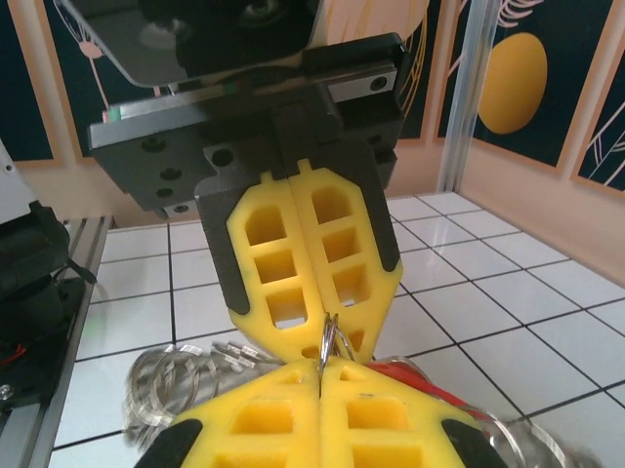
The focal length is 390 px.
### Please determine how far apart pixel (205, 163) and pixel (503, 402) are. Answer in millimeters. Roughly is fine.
372 millimetres

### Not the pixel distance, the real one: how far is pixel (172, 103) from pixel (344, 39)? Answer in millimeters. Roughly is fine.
677 millimetres

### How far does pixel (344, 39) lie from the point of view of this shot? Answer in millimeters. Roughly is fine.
698 millimetres

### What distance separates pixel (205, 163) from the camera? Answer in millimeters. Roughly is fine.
122 millimetres

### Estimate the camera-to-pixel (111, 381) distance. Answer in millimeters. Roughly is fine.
374 millimetres

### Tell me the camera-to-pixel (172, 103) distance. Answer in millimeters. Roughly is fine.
111 millimetres

